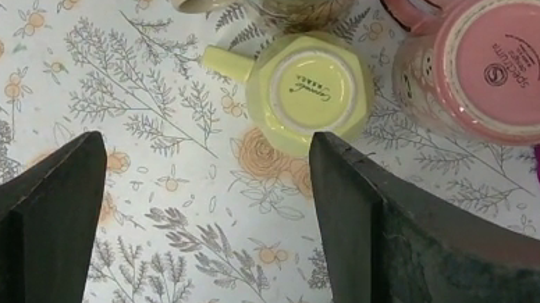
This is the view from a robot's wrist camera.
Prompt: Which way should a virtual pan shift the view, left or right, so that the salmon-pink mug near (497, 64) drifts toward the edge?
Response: left

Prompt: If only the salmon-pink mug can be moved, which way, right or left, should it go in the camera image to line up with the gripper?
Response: left

